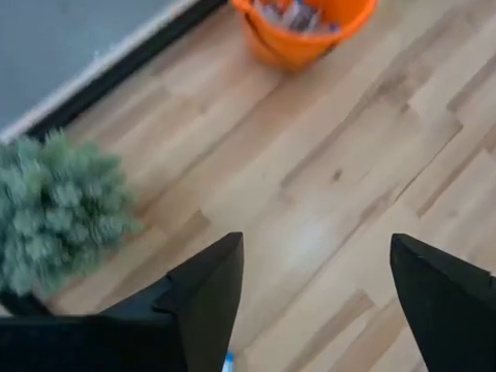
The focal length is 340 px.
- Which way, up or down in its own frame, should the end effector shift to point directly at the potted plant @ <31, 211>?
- down
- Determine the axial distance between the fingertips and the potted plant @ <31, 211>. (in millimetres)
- 153 mm
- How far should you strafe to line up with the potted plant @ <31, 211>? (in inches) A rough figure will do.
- 9 in left
